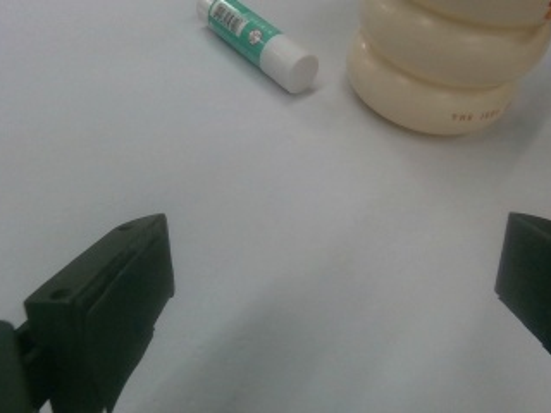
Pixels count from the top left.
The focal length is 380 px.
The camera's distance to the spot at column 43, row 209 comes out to 0.17 meters.
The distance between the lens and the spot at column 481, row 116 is 0.19 meters.
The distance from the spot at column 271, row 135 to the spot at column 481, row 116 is 0.11 meters.
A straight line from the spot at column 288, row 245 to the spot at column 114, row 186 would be 0.08 meters long.
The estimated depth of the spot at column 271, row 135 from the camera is 0.20 meters.
